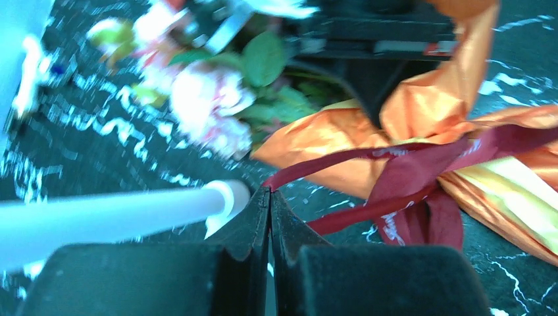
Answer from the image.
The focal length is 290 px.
**camera frame is x right, y up, z backward. where is the green leaf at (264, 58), in centimetres?**
-0.7, 7.4, -20.6

